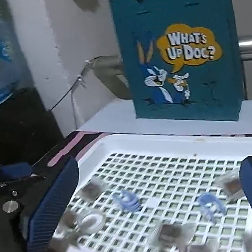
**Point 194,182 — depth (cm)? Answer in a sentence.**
In this image, the depth of point 194,182 is roughly 33.8 cm.

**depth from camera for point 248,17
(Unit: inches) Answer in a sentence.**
Point 248,17 appears at a camera distance of 50.0 in.

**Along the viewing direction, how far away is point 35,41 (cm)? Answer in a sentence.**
The estimated depth of point 35,41 from the camera is 61.2 cm.

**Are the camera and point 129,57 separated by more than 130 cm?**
No

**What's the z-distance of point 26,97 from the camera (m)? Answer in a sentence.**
Point 26,97 is at a depth of 0.616 m.

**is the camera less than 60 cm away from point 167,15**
Yes

